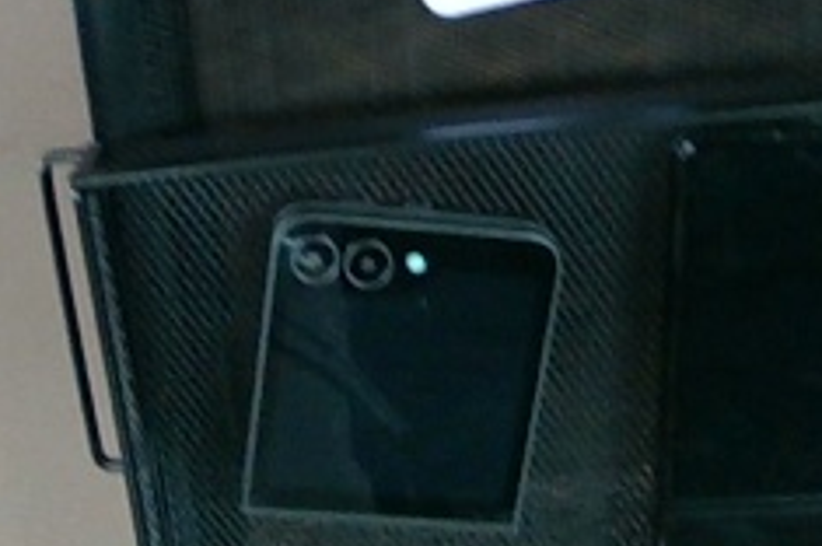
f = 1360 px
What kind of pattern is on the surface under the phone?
It has a fine pattern of slanted lines, like a weave or ribbing.
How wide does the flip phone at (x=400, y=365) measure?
72 millimeters
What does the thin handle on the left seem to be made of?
It looks like it is made of dark metal wire.
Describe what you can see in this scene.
A dark, squarish phone with two round camera lenses lies on a black textured surface. Another dark, glossy item is partly in view on the right, and a thin handle sticks out on the left against a beige background. The picture is dim and a bit blurry.
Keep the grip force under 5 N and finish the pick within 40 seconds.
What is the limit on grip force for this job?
The grip force must stay under 5 N.
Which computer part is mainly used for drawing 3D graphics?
The graphics card (GPU)
